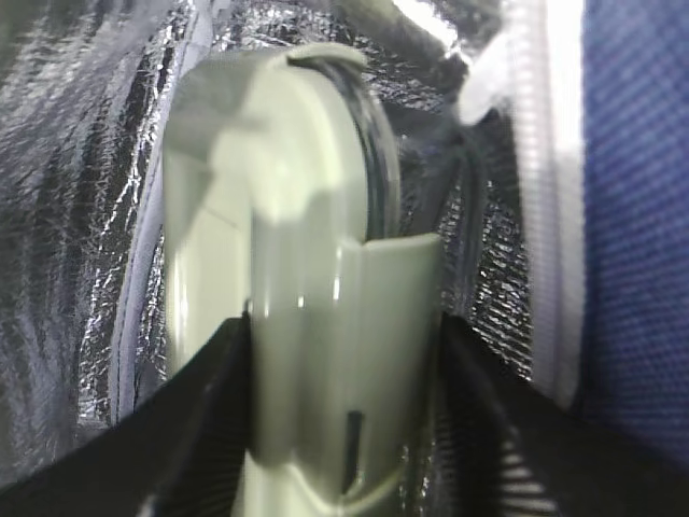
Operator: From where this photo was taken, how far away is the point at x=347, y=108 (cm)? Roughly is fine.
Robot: around 9 centimeters
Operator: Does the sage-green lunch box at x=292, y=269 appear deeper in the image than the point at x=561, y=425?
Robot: yes
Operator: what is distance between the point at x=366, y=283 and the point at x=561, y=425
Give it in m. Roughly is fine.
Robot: around 0.04 meters
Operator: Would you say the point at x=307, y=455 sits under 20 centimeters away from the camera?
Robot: yes
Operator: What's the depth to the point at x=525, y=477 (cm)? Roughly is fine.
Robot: around 6 centimeters
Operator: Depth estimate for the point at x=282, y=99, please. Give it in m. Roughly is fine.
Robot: around 0.10 meters
